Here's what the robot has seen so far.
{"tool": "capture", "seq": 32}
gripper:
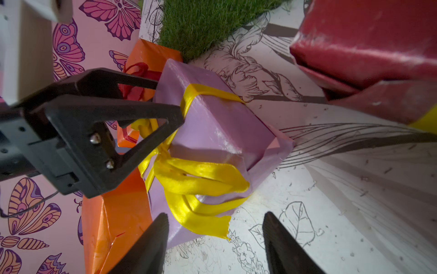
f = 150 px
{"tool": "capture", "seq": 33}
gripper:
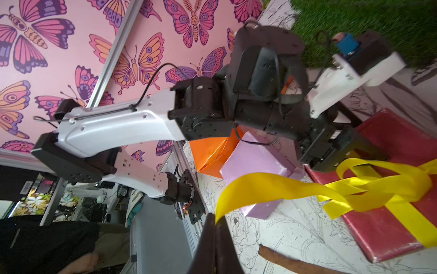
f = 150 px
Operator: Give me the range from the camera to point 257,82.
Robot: 17.9 centimetres
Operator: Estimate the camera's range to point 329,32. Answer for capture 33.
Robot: 37.7 centimetres
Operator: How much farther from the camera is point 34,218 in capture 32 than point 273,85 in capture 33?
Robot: 29.2 centimetres
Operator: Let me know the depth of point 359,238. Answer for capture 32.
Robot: 10.8 centimetres
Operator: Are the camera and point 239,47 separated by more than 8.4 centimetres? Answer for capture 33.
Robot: yes
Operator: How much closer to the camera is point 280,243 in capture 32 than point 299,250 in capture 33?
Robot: 22.6 centimetres
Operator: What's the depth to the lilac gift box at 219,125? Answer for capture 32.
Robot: 10.6 centimetres
